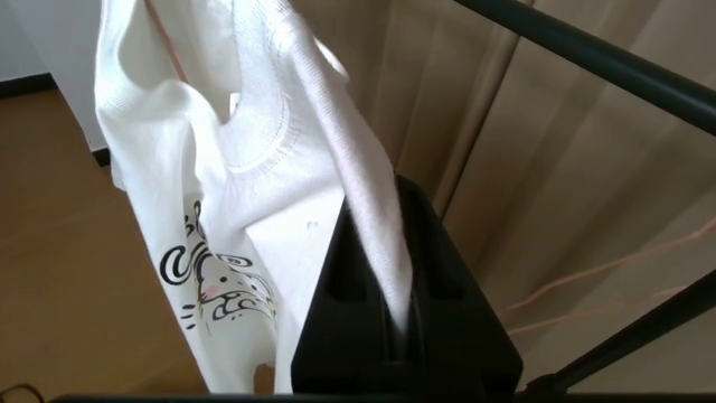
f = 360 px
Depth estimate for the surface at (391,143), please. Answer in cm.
110.8 cm.

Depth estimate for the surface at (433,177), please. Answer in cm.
104.1 cm.

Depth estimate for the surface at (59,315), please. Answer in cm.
116.7 cm.

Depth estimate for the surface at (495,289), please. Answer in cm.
109.9 cm.

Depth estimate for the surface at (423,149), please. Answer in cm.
101.1 cm.

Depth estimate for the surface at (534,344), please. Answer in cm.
109.4 cm.

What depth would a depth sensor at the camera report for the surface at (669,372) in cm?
75.0 cm.

